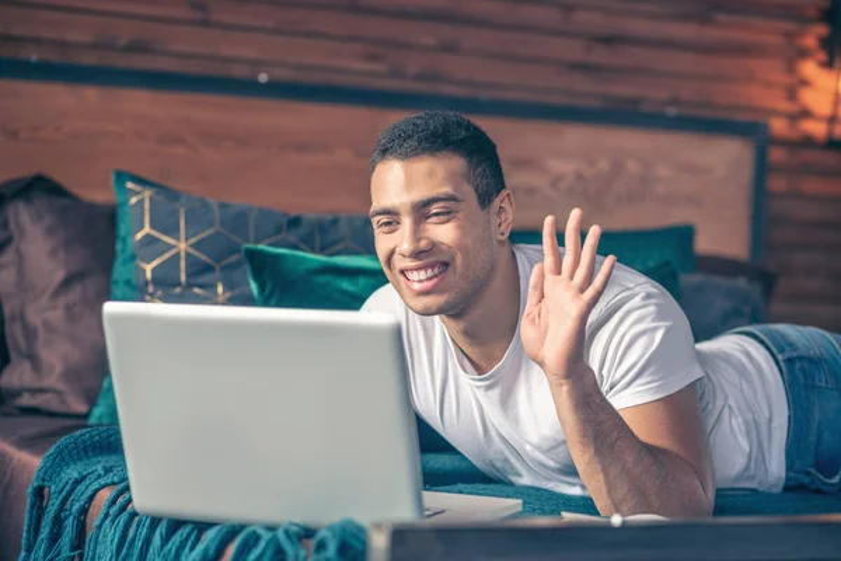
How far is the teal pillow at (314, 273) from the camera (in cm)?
227.5
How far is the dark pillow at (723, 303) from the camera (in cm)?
268.2
